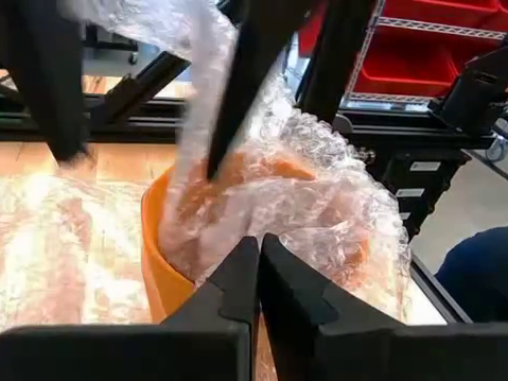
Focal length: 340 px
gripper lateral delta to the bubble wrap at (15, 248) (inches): 6 to the left
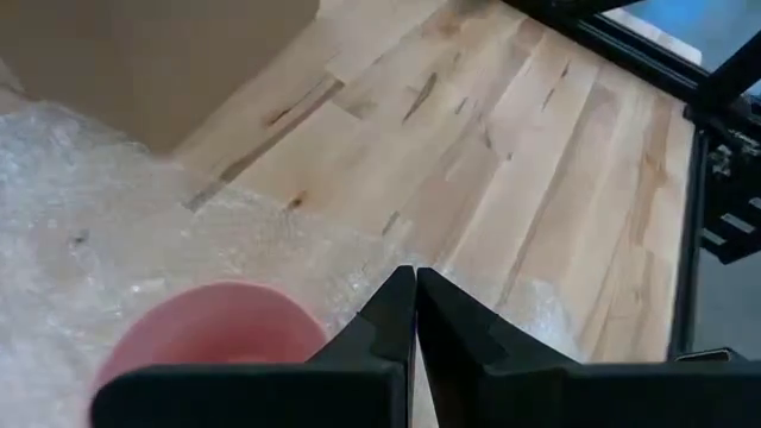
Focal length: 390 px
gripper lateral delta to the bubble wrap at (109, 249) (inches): 8 to the left
